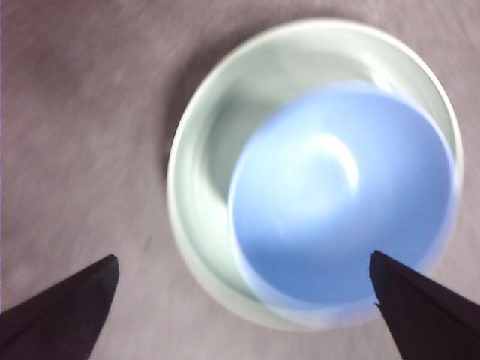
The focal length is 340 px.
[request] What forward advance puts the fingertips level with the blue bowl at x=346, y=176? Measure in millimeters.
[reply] 121 mm
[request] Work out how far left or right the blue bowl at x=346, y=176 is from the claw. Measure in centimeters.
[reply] Right by 7.0 cm
